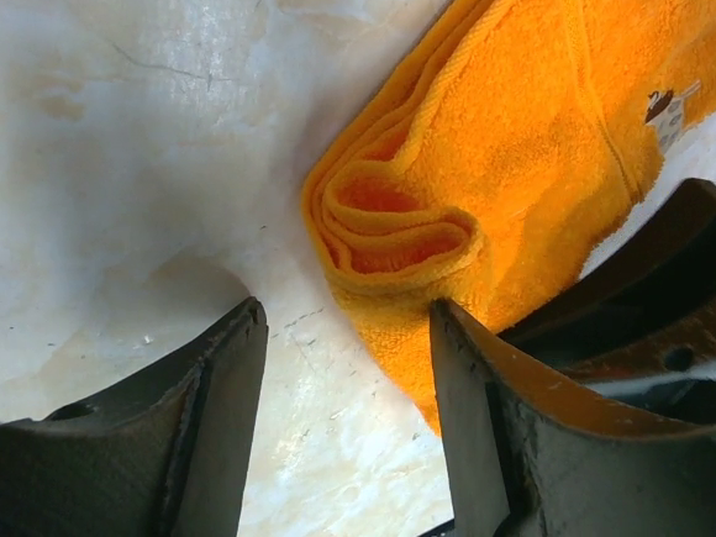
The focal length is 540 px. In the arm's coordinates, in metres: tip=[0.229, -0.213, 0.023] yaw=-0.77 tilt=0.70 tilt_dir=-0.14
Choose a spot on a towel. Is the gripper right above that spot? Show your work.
Towel: at (595, 42)
Spot straight below the gripper: (344, 309)
Gap right in the picture ≈ 0.093 m
Gap up in the picture ≈ 0.065 m
Picture right, in the arm's axes = (cos(yaw), sin(yaw)) = (cos(-0.77), sin(-0.77)) = (0.718, -0.696)
Picture up, in the arm's axes = (-sin(yaw), cos(yaw)) = (0.696, 0.718)
Move = gap right · picture right + gap up · picture up = 0.093 · (0.718, -0.696) + 0.065 · (0.696, 0.718) = (0.112, -0.018) m
Goal = tip + move = (0.229, -0.213) + (0.112, -0.018) = (0.341, -0.231) m
Distance to move = √(0.112² + (-0.018)²) = 0.113 m
Lined up (within 0.02 m)? 0.113 ≥ 0.02, so no
